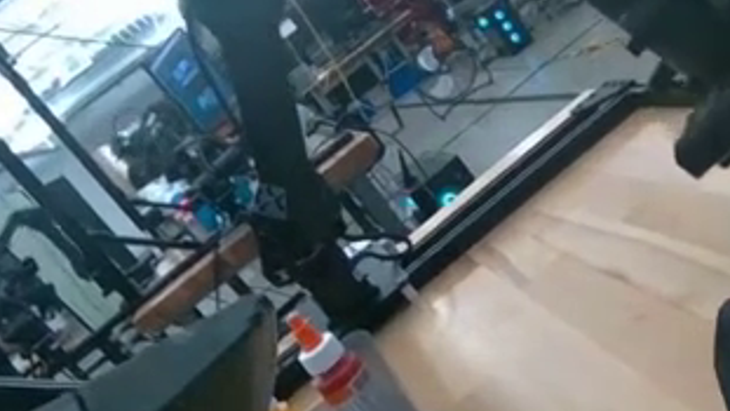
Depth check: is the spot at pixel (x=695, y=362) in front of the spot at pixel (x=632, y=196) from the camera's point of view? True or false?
True
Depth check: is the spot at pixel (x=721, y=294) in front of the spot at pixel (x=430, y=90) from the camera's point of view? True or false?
True
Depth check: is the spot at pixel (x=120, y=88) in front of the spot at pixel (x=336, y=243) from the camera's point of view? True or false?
False
